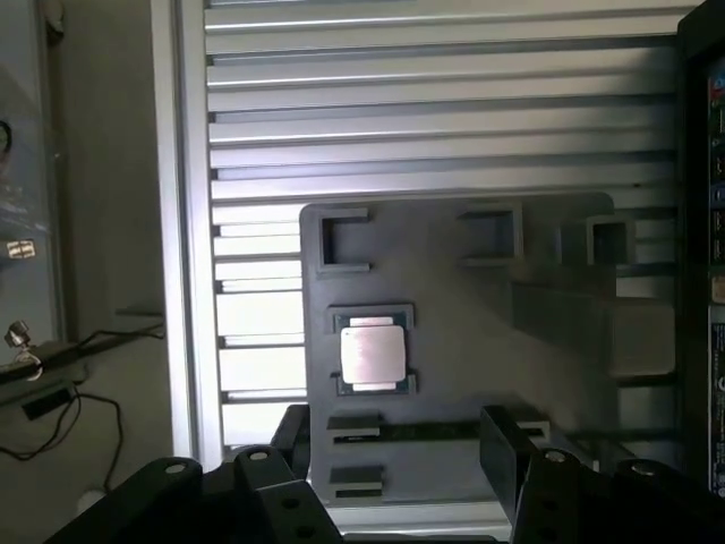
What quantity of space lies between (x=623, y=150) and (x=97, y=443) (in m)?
1.32

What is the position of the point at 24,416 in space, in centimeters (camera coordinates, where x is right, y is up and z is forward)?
(-88.7, -36.6, 115.8)

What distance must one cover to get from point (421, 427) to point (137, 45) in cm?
122.2

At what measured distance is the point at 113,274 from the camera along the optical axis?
1124mm

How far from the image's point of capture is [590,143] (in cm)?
30.5

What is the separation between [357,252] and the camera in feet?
1.00

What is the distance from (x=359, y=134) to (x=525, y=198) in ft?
0.40

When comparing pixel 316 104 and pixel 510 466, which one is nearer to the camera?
pixel 510 466

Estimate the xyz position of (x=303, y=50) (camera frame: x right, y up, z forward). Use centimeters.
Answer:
(-4.1, 15.7, 30.7)

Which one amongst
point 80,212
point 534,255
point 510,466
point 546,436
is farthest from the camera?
point 80,212

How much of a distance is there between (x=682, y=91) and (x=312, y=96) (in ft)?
0.81

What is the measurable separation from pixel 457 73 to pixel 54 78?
1226 millimetres

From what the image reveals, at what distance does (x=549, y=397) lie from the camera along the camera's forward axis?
30.6cm

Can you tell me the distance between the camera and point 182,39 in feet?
1.01

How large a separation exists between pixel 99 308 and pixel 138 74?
23.72 inches

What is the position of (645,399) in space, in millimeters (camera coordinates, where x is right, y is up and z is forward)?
(200, -86, 311)

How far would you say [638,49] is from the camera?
0.991 feet

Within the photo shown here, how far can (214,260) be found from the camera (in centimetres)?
31.3

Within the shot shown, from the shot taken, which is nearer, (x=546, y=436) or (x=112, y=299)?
(x=546, y=436)

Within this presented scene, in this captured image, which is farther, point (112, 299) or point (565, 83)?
point (112, 299)

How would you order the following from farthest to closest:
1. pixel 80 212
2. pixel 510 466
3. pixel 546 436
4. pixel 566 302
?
1. pixel 80 212
2. pixel 546 436
3. pixel 566 302
4. pixel 510 466

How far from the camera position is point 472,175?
0.31m

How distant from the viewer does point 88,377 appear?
1.15 meters
